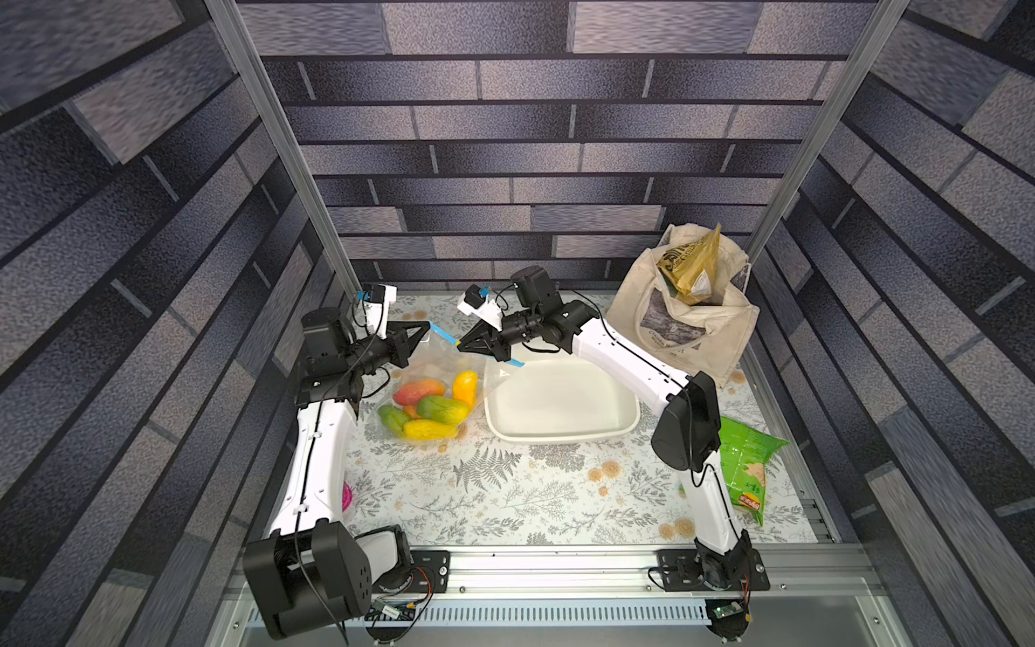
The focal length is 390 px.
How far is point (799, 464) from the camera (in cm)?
94.2
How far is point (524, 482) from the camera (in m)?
0.870
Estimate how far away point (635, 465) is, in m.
0.893
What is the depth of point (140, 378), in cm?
56.4
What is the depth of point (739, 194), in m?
1.021
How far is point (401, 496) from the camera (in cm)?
84.7
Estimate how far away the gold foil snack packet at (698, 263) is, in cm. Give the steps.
Actual size ≈ 14.1 cm
Opposite edges: (685, 240), (711, 286)
Size in the image = √((711 − 685)² + (286 − 240)²) = 53 px
Depth = focal length × actual size ÷ size in the image = 390 × 14.1 ÷ 53 = 103.8 cm
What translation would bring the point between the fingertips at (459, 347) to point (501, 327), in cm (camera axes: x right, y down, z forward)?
8.8, -4.0, -5.0
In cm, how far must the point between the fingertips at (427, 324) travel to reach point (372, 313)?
11.8
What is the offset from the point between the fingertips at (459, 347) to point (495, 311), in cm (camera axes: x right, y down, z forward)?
7.7, -6.9, -6.3
